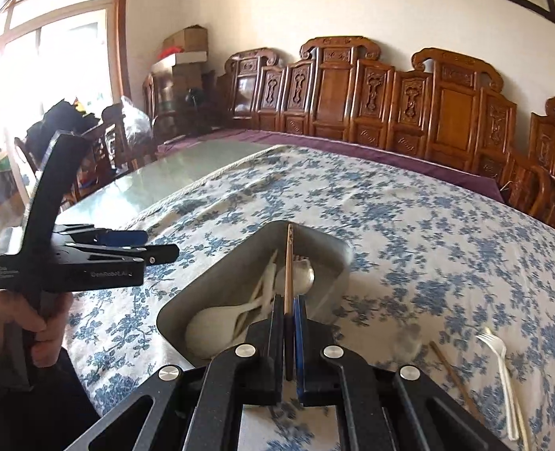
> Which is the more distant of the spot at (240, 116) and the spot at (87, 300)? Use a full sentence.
Of the pair the spot at (240, 116) and the spot at (87, 300), the one farther out is the spot at (240, 116).
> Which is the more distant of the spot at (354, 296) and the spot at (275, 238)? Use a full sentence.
Of the pair the spot at (354, 296) and the spot at (275, 238), the one farther out is the spot at (275, 238).
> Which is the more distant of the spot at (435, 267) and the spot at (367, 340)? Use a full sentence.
Of the pair the spot at (435, 267) and the spot at (367, 340), the one farther out is the spot at (435, 267).
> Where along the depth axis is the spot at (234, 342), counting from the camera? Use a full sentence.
The image puts the spot at (234, 342) at a depth of 0.221 m.
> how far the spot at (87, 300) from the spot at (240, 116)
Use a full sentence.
Taking depth into account, the spot at (87, 300) and the spot at (240, 116) are 1.740 m apart.
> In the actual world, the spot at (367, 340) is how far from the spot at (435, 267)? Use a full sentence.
The actual distance between the spot at (367, 340) and the spot at (435, 267) is close to 0.170 m.
